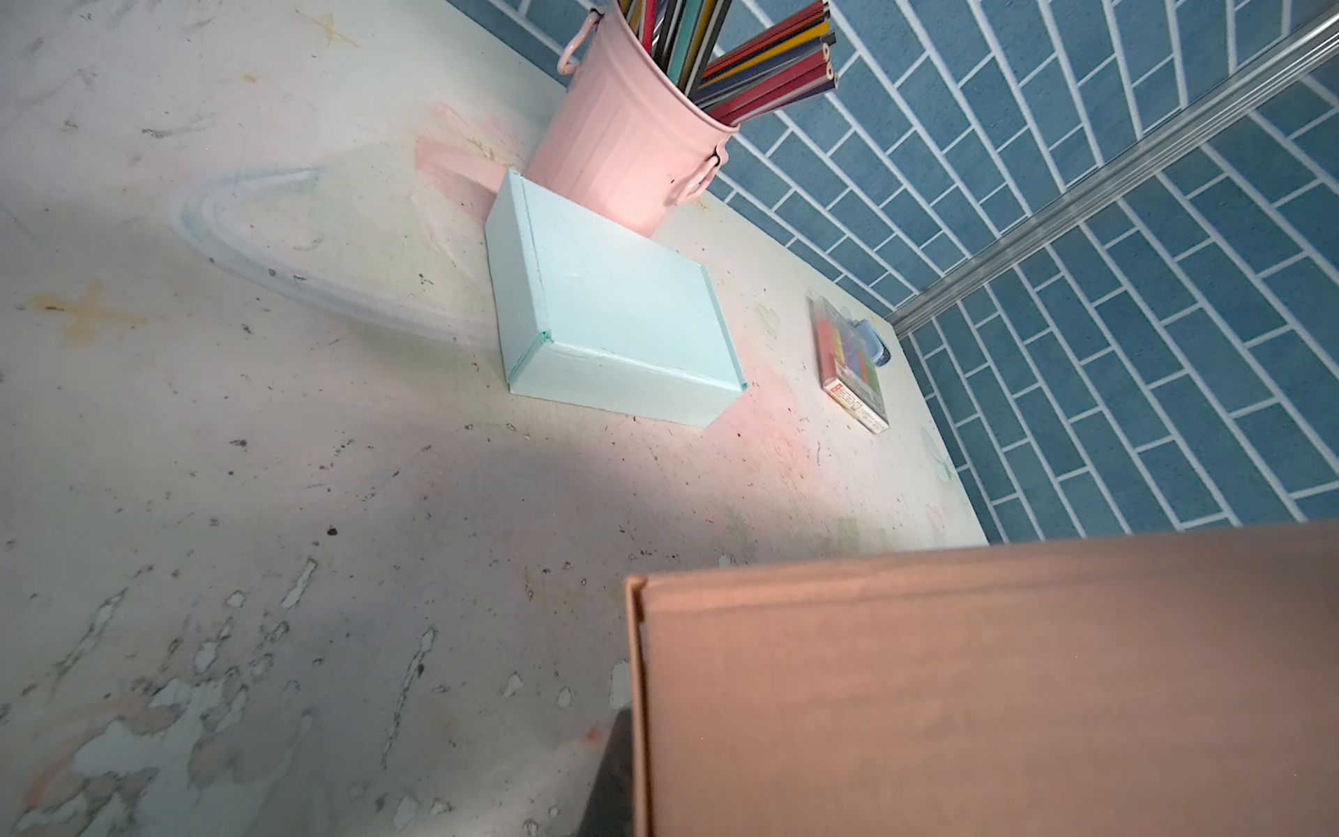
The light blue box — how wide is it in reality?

16.7 cm

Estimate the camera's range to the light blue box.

25.5 cm

